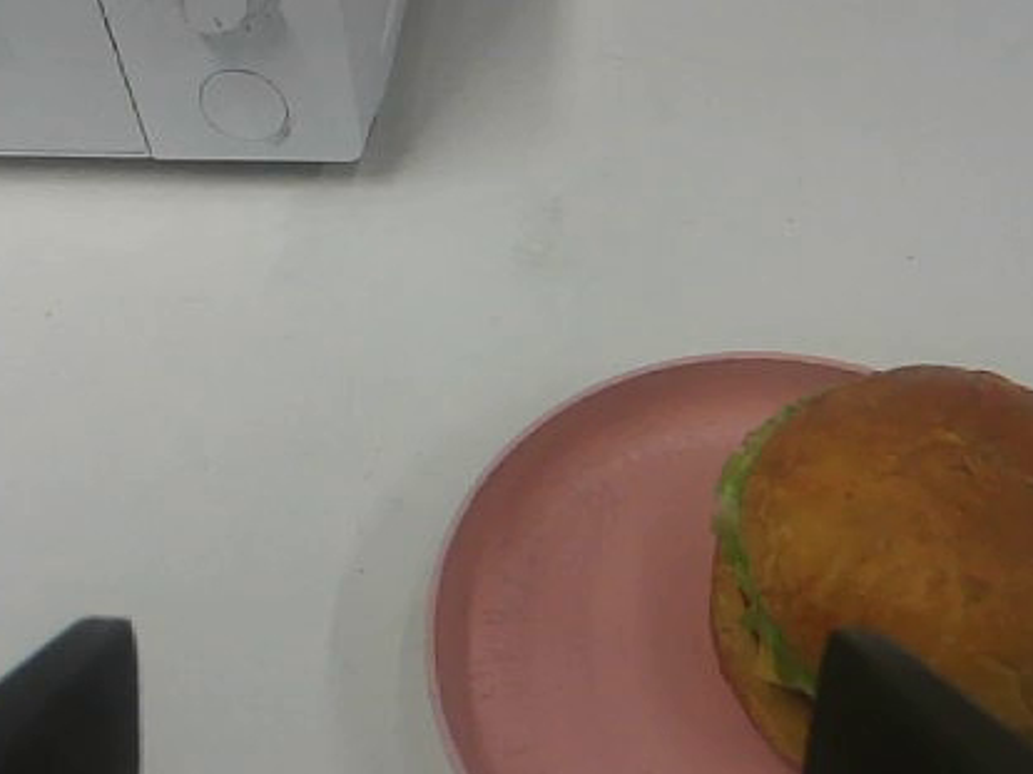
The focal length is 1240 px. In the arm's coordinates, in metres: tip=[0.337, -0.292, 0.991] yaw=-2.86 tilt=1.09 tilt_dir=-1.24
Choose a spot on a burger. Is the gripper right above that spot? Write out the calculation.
Burger: at (944, 551)
Where the gripper would land: below the image
Offset right in the image: about 0.093 m
Offset up in the image: about 0.098 m
Image right, in the arm's axes = (cos(yaw), sin(yaw)) = (cos(-2.86), sin(-2.86)) = (-0.961, -0.278)
Image up, in the arm's axes = (-sin(yaw), cos(yaw)) = (0.278, -0.961)
Move = offset right * image right + offset up * image up = 0.093 * (-0.961, -0.278) + 0.098 * (0.278, -0.961) = (-0.062, -0.120) m
Goal = tip + move = (0.337, -0.292) + (-0.062, -0.120) = (0.275, -0.412) m
Distance to move = sqrt((-0.062)^2 + (-0.120)^2) = 0.135 m
Lined up (within 0.02 m)? 0.135 >= 0.02, so no
